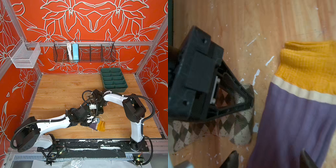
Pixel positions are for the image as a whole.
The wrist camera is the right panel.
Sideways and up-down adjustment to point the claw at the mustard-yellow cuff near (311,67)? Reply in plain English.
I'd say 56 millimeters to the right and 54 millimeters up.
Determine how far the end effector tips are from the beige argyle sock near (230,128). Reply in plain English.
98 millimeters, roughly.
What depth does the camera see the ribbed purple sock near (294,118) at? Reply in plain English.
142 millimeters, roughly.
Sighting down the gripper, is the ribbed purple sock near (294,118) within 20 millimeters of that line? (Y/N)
N
